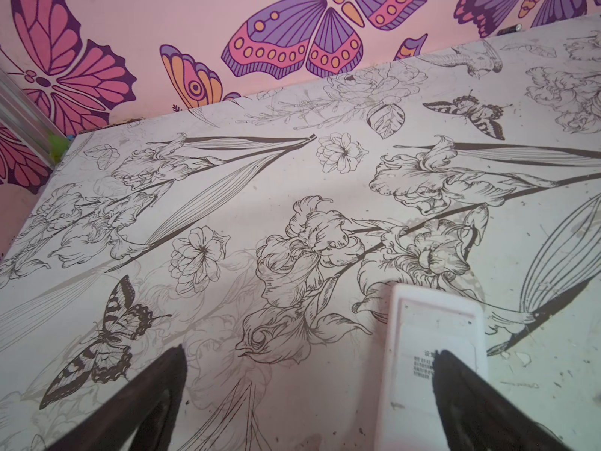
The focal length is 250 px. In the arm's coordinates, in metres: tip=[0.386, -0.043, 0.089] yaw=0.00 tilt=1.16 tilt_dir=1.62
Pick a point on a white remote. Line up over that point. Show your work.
White remote: at (428, 332)
Going straight down, the gripper lands at: (321, 398)
Error right in the picture ≈ 0.068 m
Error up in the picture ≈ 0.028 m
Picture right, in the arm's axes = (cos(yaw), sin(yaw)) = (cos(0.00), sin(0.00)) = (1.000, 0.000)
Picture up, in the arm's axes = (-sin(yaw), cos(yaw)) = (0.000, 1.000)
Move = error right × picture right + error up × picture up = 0.068 × (1.000, 0.000) + 0.028 × (0.000, 1.000) = (0.068, 0.028) m
New position = tip + move = (0.386, -0.043) + (0.068, 0.028) = (0.454, -0.015) m
Distance to move = √(0.068² + 0.028²) = 0.074 m
Lined up before moving (within 0.02 m)? 0.074 ≥ 0.02, so no
